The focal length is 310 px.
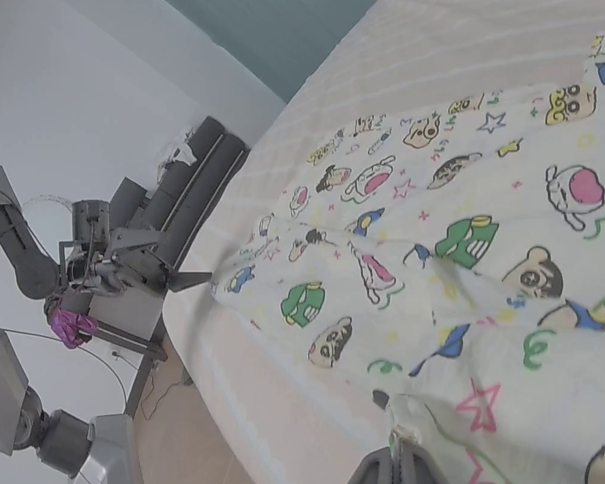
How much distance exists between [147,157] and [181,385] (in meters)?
1.479

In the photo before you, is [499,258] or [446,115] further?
[446,115]

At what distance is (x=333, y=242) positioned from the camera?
0.934ft

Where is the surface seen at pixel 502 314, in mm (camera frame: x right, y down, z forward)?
(93, 33, 124)

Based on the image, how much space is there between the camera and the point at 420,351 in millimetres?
159

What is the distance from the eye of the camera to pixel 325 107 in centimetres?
62.1

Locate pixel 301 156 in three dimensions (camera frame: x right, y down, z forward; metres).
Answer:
(-0.004, -0.148, 0.548)

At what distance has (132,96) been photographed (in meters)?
1.954

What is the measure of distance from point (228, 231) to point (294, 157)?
7.59 inches

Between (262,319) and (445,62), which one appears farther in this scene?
(445,62)

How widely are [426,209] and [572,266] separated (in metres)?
0.128

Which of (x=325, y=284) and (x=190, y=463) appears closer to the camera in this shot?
(x=325, y=284)

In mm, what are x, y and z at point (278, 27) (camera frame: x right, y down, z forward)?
(-206, -1307, 1786)

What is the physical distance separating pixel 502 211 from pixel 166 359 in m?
2.238

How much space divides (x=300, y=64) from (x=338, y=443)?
2249 millimetres

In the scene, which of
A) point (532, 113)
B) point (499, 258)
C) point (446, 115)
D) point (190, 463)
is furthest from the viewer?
point (190, 463)

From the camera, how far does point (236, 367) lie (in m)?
0.344

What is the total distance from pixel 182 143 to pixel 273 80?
764mm

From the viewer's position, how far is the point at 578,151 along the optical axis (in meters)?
0.151

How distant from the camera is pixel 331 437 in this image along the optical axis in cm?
19.4

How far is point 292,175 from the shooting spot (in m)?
0.521

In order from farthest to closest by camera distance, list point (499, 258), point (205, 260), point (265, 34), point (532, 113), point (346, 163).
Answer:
point (265, 34) > point (205, 260) > point (346, 163) > point (532, 113) > point (499, 258)

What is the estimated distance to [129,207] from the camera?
6.209ft
